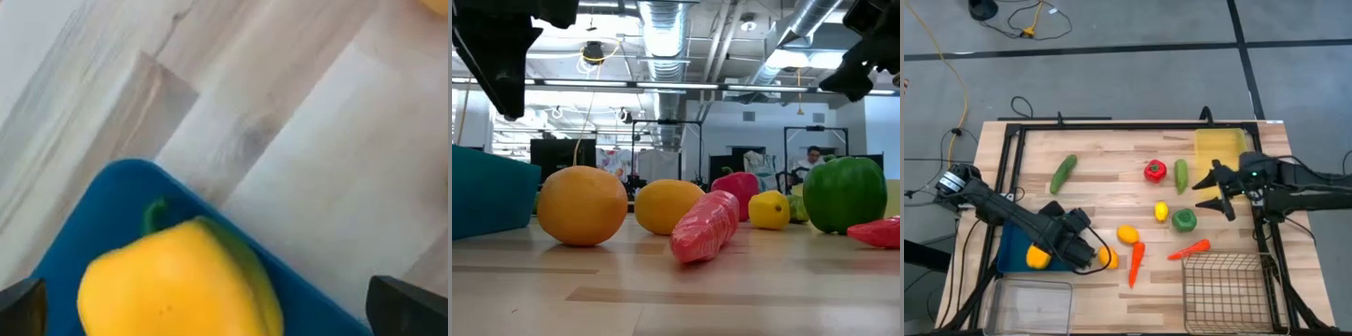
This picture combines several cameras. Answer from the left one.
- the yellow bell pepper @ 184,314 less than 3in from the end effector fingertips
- Yep
